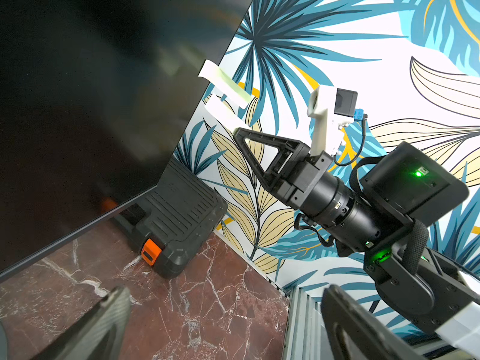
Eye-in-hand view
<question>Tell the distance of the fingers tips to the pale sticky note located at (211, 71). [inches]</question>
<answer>Looks like 8.7in.</answer>
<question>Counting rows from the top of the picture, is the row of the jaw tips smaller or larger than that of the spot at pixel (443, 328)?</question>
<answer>The row number is smaller for the jaw tips.</answer>
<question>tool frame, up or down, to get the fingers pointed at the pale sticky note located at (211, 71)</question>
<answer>You'd move up.</answer>
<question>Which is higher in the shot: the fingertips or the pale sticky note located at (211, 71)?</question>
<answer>In the shot, the pale sticky note located at (211, 71) appears higher than the fingertips.</answer>
